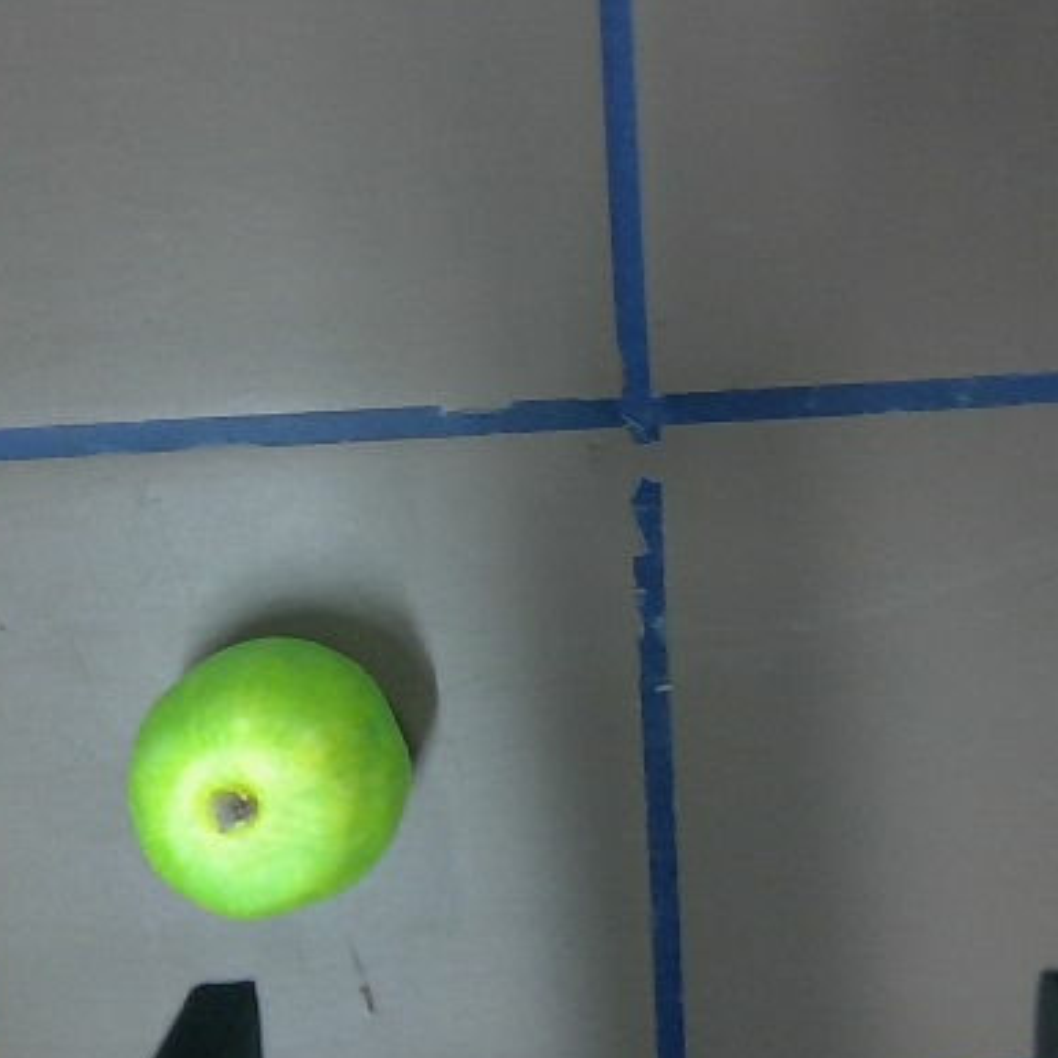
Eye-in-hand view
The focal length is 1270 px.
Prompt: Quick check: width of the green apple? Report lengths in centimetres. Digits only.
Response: 7.9

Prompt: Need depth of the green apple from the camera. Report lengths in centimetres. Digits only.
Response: 35.4

